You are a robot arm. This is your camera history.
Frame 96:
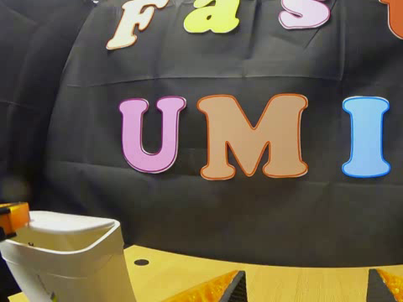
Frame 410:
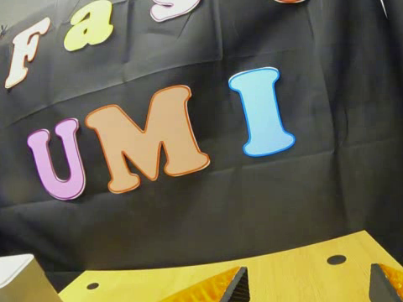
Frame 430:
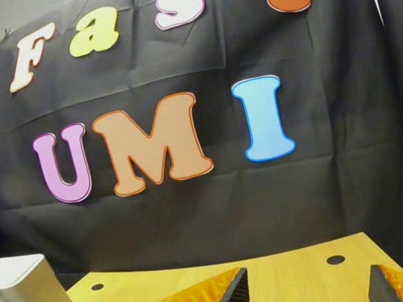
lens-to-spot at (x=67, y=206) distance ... 100.3 cm
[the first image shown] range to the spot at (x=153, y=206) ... 104.4 cm
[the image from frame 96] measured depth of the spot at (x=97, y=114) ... 119.2 cm
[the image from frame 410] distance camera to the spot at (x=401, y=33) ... 73.3 cm
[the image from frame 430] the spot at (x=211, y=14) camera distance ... 95.9 cm
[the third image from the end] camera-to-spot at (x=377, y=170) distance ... 76.1 cm
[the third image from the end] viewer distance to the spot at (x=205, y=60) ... 103.3 cm
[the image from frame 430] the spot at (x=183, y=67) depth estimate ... 94.5 cm
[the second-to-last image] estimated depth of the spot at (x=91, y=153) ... 95.2 cm
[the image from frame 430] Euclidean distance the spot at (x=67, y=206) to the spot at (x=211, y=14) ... 98.5 cm
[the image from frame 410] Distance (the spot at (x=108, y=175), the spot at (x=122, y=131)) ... 17.7 cm
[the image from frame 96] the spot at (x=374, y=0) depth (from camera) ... 85.4 cm
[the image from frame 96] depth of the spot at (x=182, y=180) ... 100.1 cm
